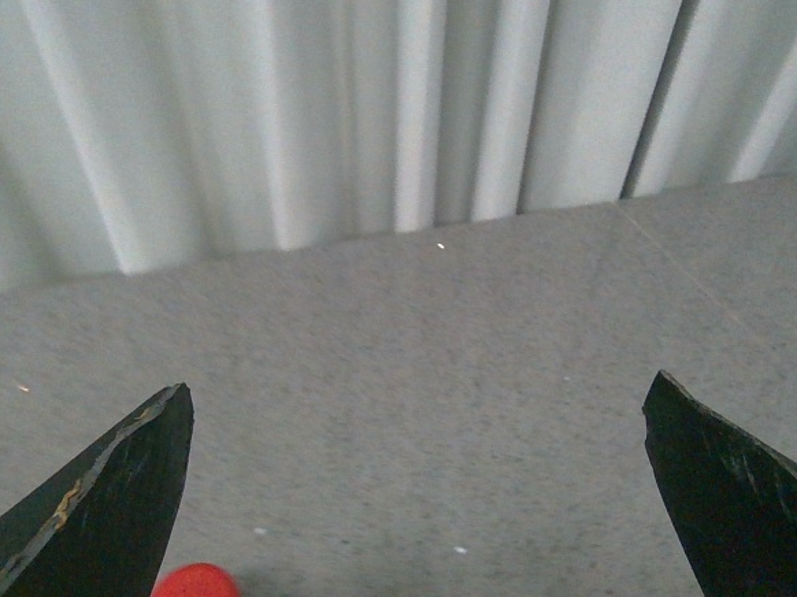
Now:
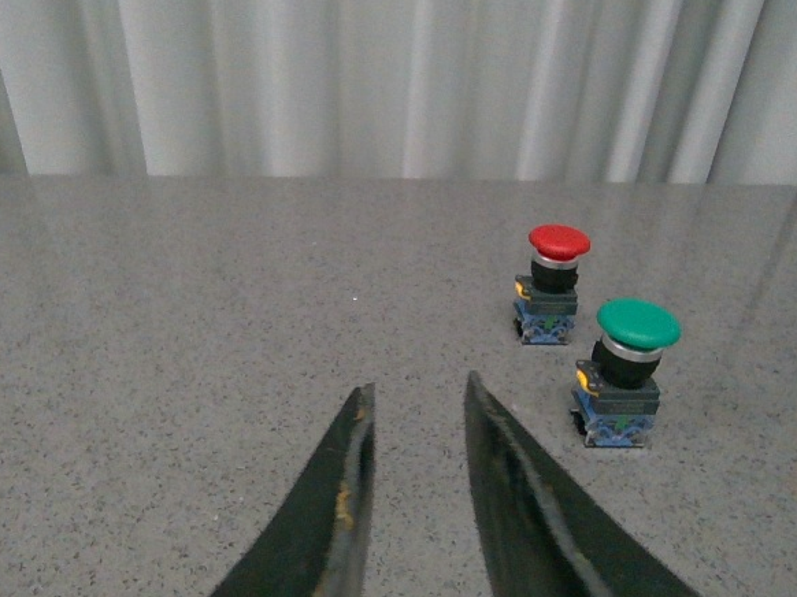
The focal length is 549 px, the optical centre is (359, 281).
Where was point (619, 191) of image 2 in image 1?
[404, 262]
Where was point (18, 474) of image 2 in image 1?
out of view
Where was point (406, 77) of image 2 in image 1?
[81, 163]
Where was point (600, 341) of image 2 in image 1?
out of view
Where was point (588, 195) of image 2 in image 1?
[364, 278]
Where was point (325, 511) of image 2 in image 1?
on the gripper
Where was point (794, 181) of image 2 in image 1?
[604, 207]
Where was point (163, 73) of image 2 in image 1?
out of view
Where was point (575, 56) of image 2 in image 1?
[318, 102]
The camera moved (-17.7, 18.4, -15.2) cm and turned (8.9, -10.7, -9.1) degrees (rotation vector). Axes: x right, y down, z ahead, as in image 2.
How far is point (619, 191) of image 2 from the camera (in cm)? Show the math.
Same point in image 1: (404, 262)
Lens distortion: small
Without the rotation = (404, 262) rotated by (-8.9, 10.7, 9.1) degrees = (506, 364)
Shift in y = 364 - 191 = 173 px
Pixels from centre = 364 - 281 = 83 px
Depth = (focal length * move down - pixels from centre * move ahead) / shift = (549 * 18.4 - 83 * (-15.2)) / 173 = (10101.6 - (-1261.6)) / 173 = 11363.2 / 173 = 65.7 cm
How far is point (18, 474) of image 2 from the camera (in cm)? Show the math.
Same point in image 1: out of view, so can't triangulate
Depth: about 28.0 cm
